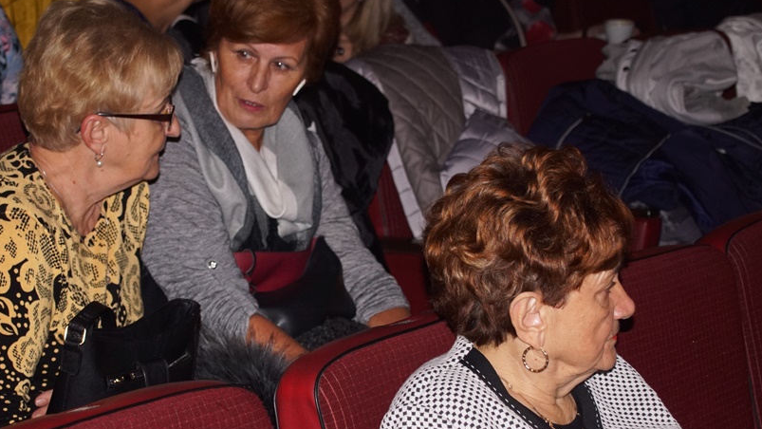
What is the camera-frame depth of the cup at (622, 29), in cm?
460.0
